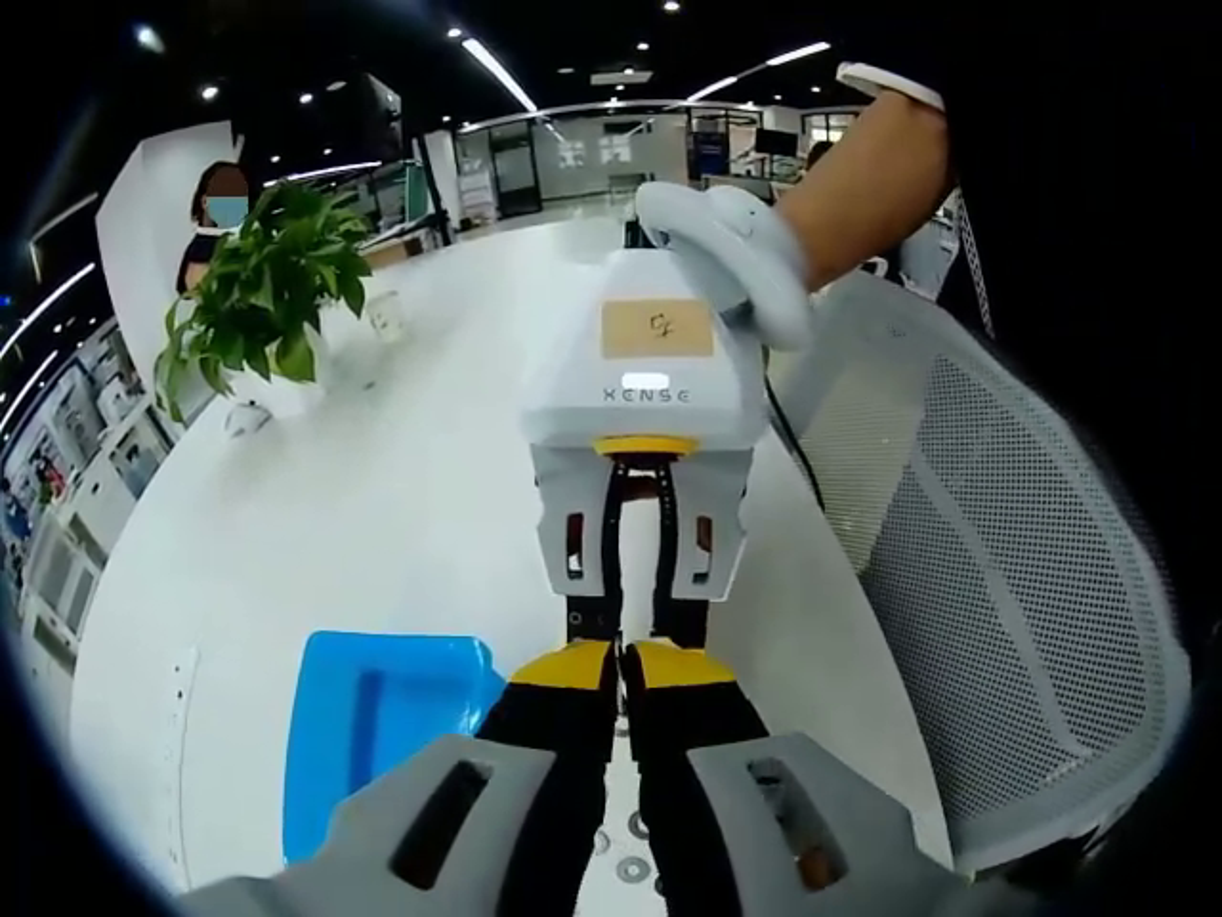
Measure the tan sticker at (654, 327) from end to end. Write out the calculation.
True span ≈ 2.5 cm
Edge pixels: (601, 329), (710, 326)
Span in pixels = √((710 - 601)² + (329 - 326)²) = 109 px
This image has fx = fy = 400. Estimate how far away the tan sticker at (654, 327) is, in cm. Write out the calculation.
Depth = focal length · true span / span in pixels = 400 · 2.5 / 109 = 9.2 cm
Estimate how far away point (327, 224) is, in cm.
35.2
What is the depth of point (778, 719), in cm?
17.2
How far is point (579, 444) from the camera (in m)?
0.101
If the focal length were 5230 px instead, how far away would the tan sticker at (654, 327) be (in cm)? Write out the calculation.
Depth = focal length · true span / span in pixels = 5230 · 2.5 / 109 = 120.0 cm
